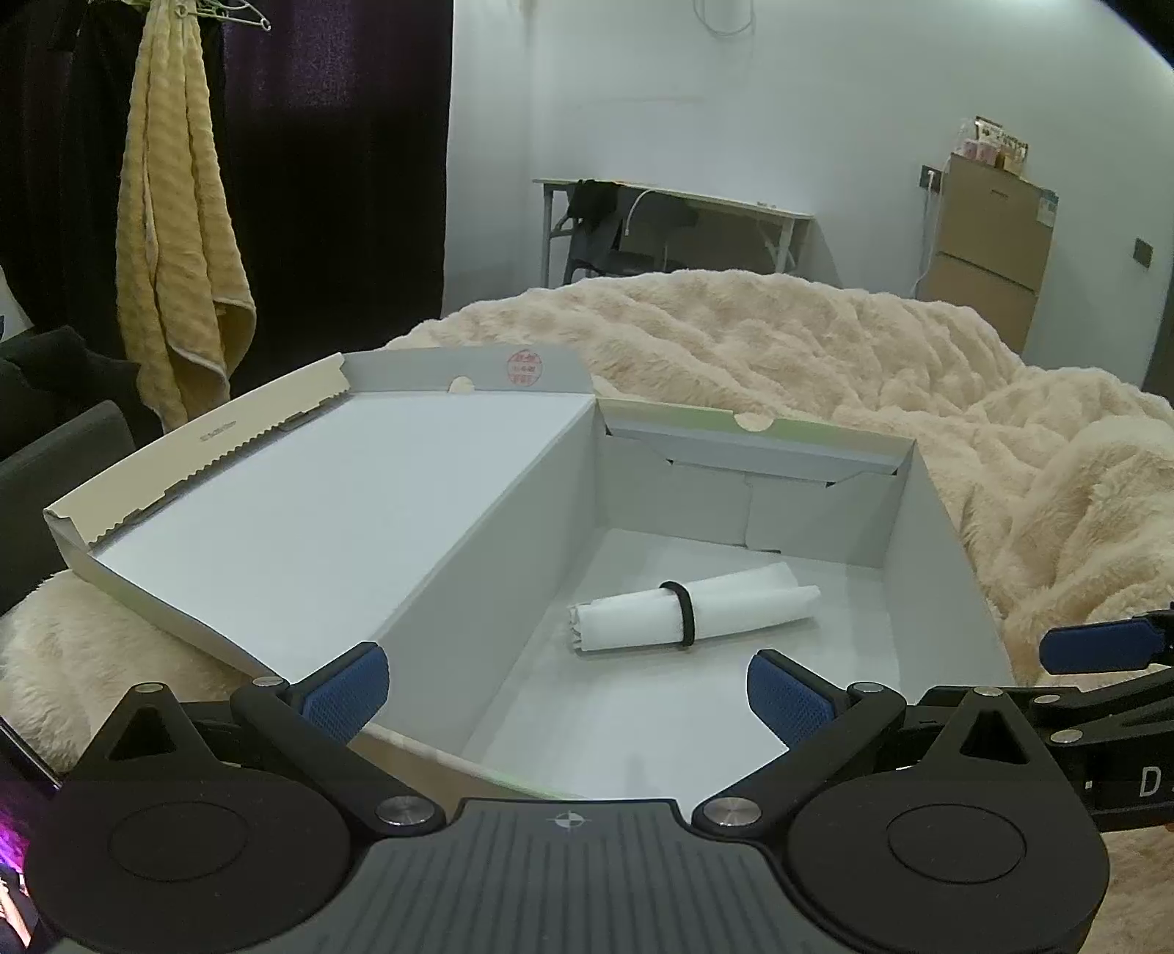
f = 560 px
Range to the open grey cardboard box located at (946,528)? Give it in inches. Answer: 11 in
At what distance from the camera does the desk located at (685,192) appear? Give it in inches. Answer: 63 in
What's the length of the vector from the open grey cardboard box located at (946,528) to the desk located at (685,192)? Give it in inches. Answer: 69 in
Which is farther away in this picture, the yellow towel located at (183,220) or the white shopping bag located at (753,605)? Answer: The yellow towel
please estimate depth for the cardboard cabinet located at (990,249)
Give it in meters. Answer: 1.17 m
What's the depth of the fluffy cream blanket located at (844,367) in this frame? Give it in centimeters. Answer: 74 cm
